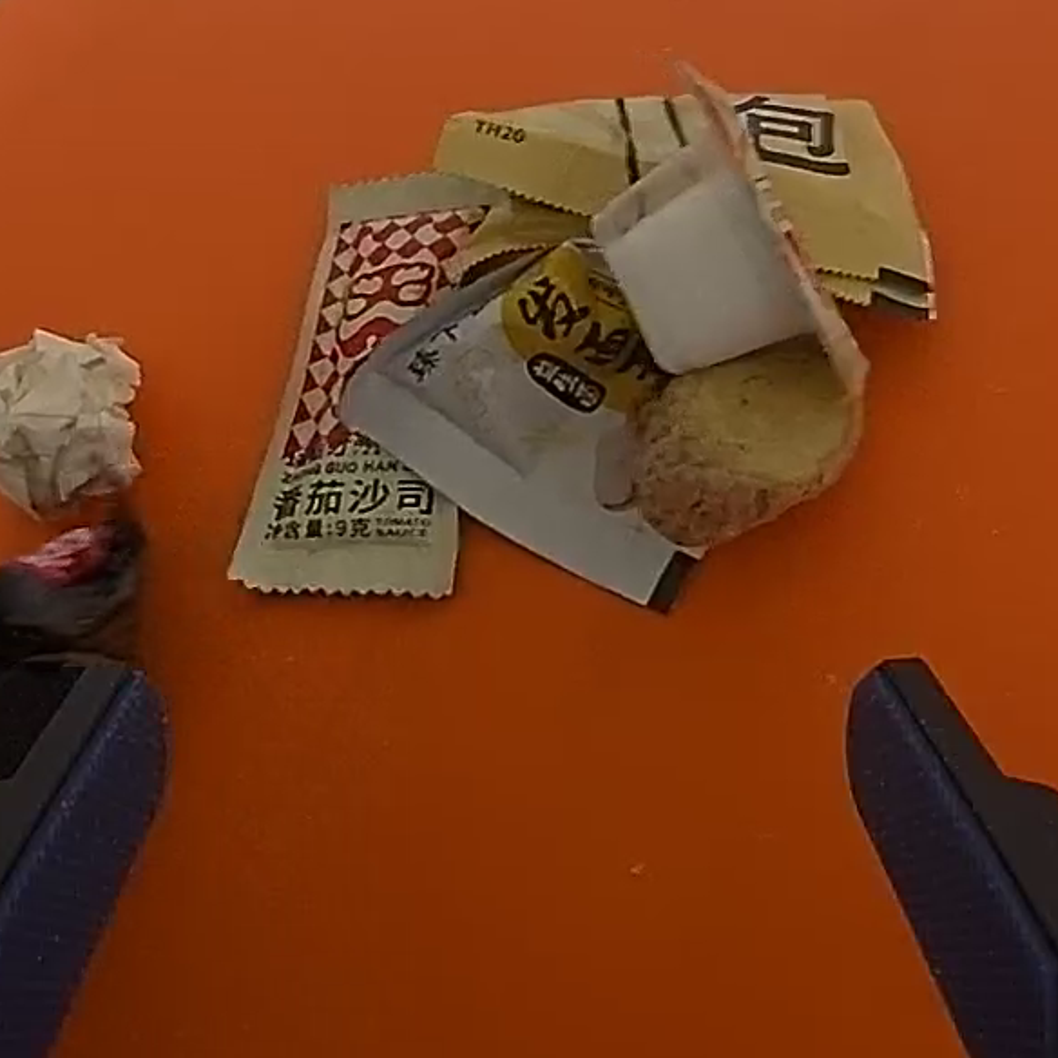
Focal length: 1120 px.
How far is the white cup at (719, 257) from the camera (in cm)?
13.5
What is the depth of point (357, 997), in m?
0.12
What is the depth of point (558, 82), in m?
0.20
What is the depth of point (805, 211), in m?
0.15
